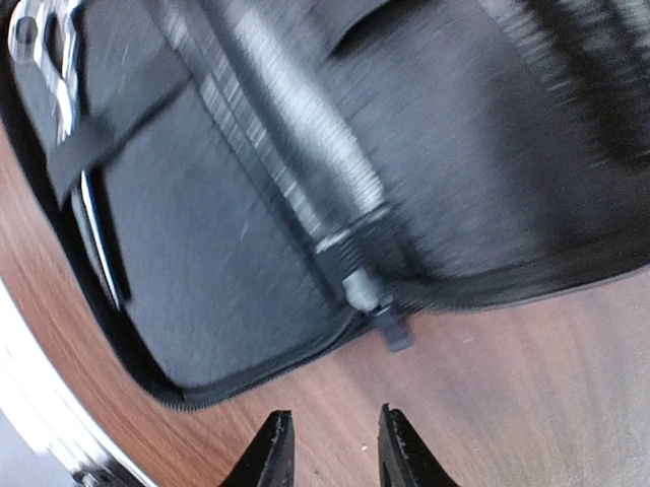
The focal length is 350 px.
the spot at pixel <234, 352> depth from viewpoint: 11.7 cm
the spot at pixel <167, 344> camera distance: 11.9 cm
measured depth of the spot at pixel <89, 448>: 16.0 cm
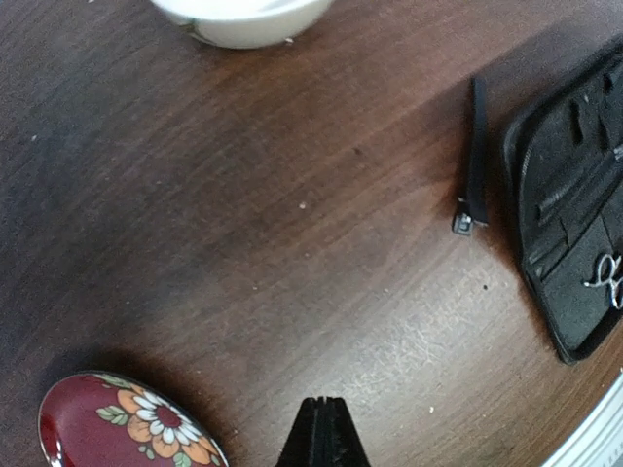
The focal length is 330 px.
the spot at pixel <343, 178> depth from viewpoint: 19.1 cm
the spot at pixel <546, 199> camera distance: 17.7 cm
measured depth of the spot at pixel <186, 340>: 18.4 cm
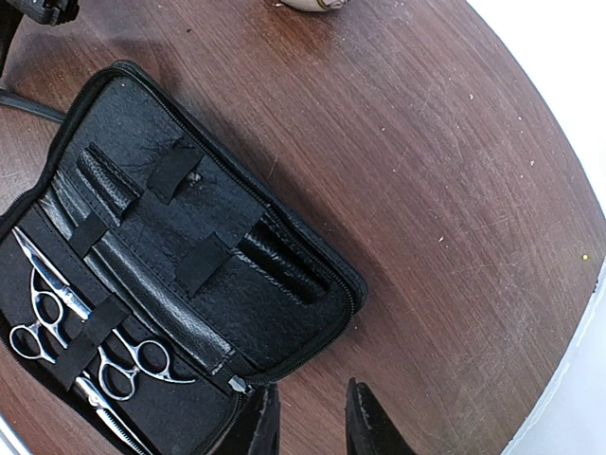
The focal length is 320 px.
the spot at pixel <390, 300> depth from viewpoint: 23.9 cm
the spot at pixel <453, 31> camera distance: 32.1 cm
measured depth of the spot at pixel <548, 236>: 30.6 cm
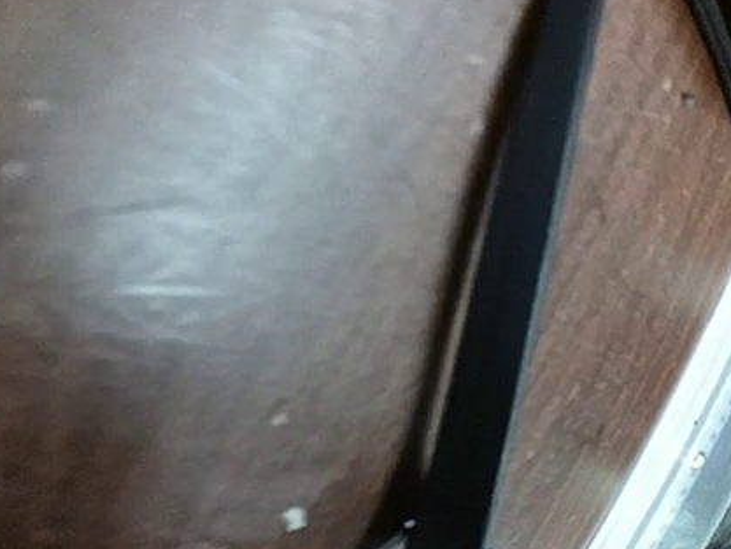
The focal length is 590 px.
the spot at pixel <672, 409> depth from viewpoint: 19.5 cm
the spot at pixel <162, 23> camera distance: 4.6 cm
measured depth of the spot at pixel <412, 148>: 6.9 cm
